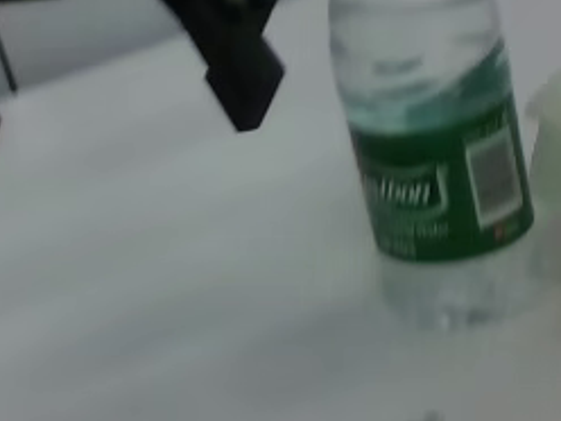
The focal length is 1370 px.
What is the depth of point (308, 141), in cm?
68.0
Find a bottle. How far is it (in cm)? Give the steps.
Location: (430, 152)
Opposite edges: (338, 95), (507, 54)
Apparent size = sqrt((507 - 338)**2 + (95 - 54)**2) = 174 px
Physical size ~ 5.8 cm
Distance from the camera = focal length * physical size / apparent size = 1370 * 5.8 / 174 = 45.7 cm
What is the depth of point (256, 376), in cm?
49.3
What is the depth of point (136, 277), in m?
0.59
